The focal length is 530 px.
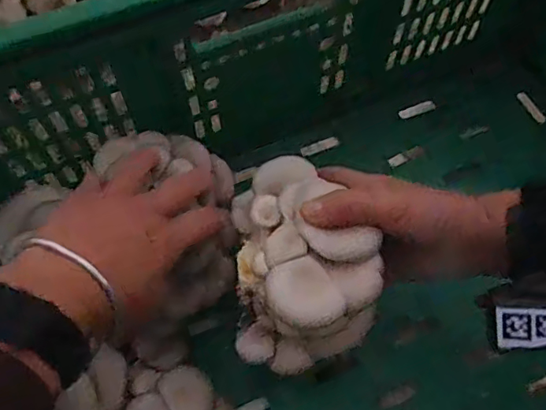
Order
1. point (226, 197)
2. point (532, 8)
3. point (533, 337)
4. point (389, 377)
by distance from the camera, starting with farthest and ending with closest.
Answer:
point (532, 8) → point (389, 377) → point (226, 197) → point (533, 337)

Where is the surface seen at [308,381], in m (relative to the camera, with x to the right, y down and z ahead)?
(0.031, 0.154, 0.468)

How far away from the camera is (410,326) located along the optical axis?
0.460 metres

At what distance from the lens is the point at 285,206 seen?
13.66 inches

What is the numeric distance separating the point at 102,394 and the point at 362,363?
8.62 inches

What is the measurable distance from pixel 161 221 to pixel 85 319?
0.095 m

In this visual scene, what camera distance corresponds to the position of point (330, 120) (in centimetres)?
54.6

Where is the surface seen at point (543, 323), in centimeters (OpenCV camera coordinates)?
(15.3, 6.7, 30.2)

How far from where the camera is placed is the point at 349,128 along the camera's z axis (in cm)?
55.1

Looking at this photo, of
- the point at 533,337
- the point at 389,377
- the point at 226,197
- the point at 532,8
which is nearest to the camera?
the point at 533,337

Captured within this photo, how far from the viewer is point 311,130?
552mm

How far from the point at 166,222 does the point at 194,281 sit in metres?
0.067

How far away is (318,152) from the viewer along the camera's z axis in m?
0.546

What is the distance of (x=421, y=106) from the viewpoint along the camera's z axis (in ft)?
1.814

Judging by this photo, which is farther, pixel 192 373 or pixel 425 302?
pixel 425 302

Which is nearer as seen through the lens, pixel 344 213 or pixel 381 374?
pixel 344 213

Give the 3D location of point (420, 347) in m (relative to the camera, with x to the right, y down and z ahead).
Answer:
(0.124, 0.120, 0.450)

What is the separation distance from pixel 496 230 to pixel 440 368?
17.6 centimetres

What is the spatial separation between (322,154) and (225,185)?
0.545 ft

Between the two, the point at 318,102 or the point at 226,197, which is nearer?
the point at 226,197

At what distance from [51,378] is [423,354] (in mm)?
313

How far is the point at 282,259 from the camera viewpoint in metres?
0.320

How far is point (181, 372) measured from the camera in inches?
15.21
